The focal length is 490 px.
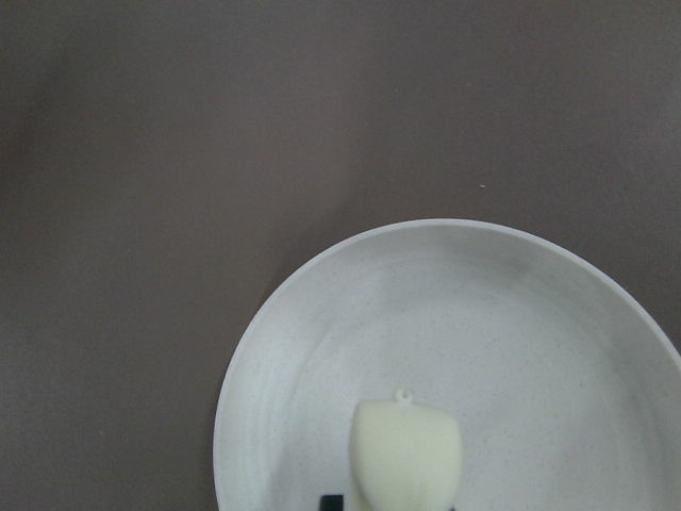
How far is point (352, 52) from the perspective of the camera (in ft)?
0.89

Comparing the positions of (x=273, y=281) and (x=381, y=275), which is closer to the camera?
(x=381, y=275)

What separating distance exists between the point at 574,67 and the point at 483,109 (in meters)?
0.05

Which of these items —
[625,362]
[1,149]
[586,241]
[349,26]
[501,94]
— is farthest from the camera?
[1,149]

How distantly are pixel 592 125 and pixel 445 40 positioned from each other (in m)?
0.09

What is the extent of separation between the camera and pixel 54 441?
0.940ft

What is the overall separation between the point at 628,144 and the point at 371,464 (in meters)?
0.18

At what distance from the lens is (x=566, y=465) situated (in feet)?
0.68

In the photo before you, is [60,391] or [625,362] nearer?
[625,362]

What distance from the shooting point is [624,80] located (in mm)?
230

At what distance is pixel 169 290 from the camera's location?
0.28 metres

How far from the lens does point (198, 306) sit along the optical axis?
0.897ft

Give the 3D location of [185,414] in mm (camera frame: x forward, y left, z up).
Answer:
(266, 84, -87)

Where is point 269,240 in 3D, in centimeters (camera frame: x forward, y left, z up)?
(26.8, 3.9, 0.8)

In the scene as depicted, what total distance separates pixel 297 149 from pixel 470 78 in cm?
9.8

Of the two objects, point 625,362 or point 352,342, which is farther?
point 352,342

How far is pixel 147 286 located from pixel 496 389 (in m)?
0.20

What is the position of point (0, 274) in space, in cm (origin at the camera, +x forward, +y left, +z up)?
(31.7, 22.1, -1.3)

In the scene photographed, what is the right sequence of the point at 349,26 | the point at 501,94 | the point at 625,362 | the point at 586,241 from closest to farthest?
the point at 625,362, the point at 586,241, the point at 501,94, the point at 349,26

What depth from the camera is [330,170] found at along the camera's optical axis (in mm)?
264

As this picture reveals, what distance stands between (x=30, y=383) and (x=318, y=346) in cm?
19.2

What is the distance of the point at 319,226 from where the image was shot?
261 millimetres

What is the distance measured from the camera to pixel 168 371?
27.2cm
